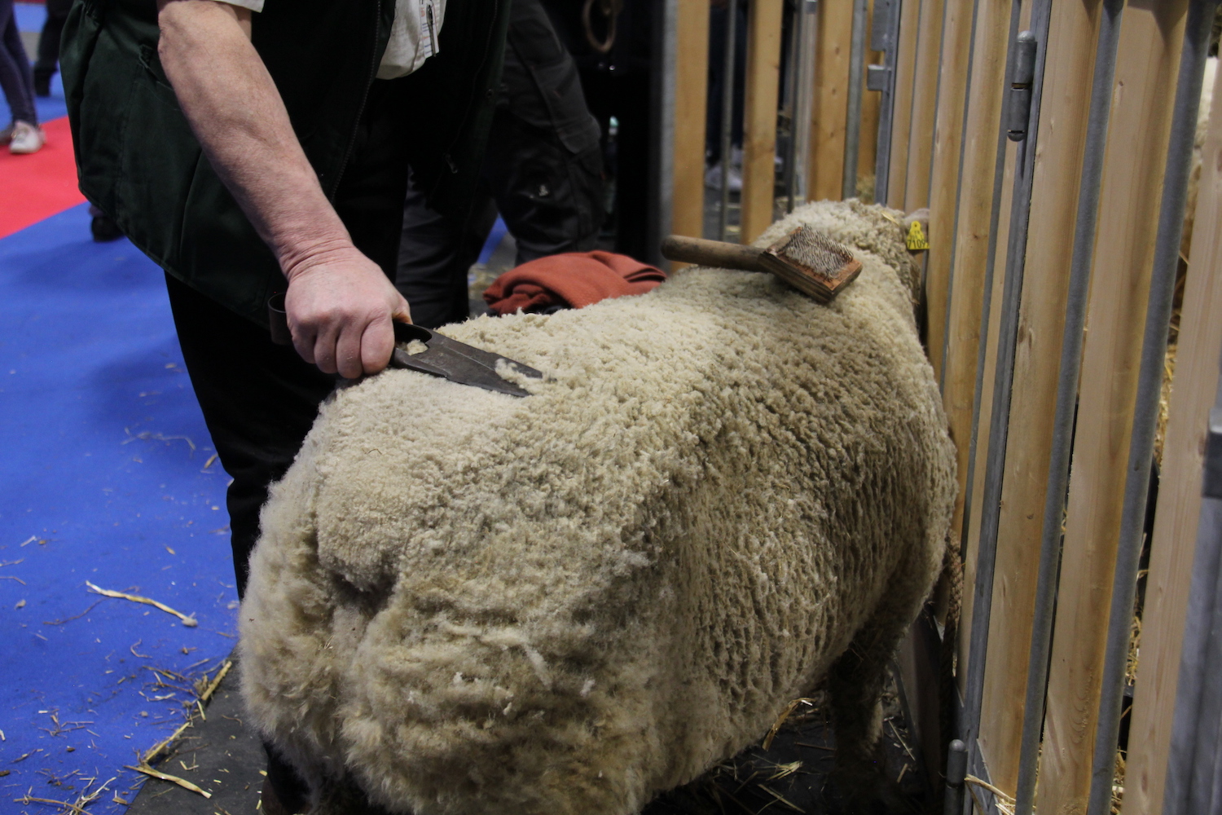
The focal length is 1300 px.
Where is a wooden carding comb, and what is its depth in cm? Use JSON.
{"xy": [780, 259], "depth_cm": 151.2}
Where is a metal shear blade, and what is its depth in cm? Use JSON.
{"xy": [456, 361], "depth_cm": 124.6}
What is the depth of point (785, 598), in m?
1.32
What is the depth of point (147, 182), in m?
1.46
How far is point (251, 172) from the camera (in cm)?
133.6
